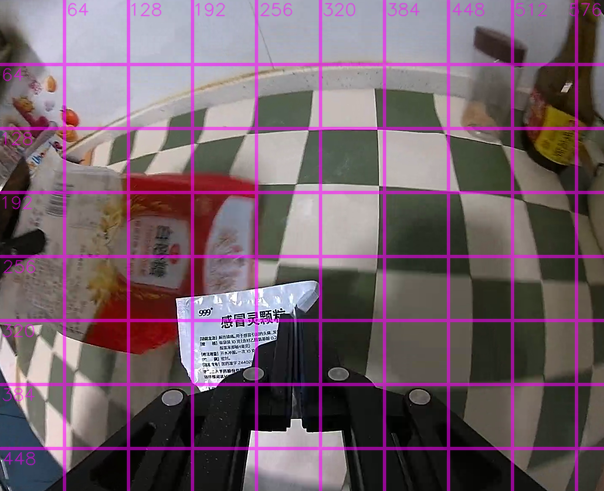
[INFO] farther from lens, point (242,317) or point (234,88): point (234,88)
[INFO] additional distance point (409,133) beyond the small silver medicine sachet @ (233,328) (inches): 3.9
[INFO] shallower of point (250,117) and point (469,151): point (469,151)
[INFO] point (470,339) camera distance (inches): 5.2
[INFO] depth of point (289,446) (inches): 4.9
